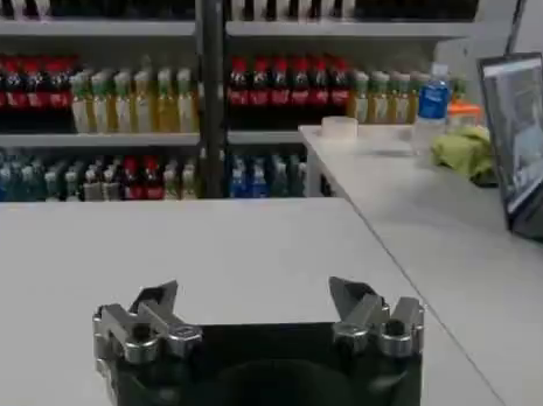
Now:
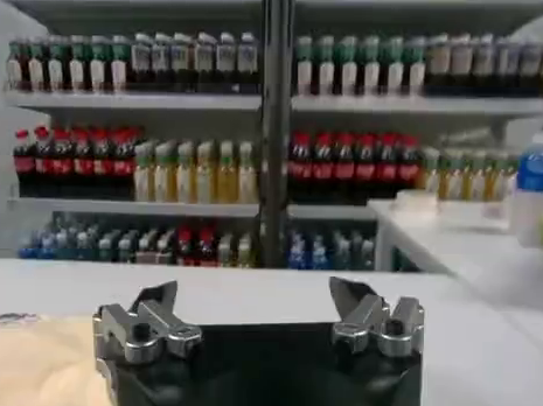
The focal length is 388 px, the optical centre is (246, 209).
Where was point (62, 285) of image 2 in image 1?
[4, 224]
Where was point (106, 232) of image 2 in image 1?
[51, 165]
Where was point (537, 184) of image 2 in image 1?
[433, 112]
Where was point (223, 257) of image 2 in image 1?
[168, 183]
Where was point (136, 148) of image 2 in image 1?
[70, 79]
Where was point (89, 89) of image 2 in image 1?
[10, 14]
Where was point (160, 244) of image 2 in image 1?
[106, 175]
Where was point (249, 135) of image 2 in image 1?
[186, 62]
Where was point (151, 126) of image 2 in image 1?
[84, 54]
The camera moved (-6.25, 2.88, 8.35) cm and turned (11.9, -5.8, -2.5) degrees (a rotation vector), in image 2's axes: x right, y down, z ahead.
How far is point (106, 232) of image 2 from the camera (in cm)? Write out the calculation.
Match in image 1: (51, 165)
Lens distortion: small
With the camera's turn undone = (51, 165) rotated by (-11.9, 5.8, 2.5) degrees = (99, 239)
Parallax in x = 99 - 106 = -7 px, too small to triangulate
Estimated depth ~ 149.0 cm
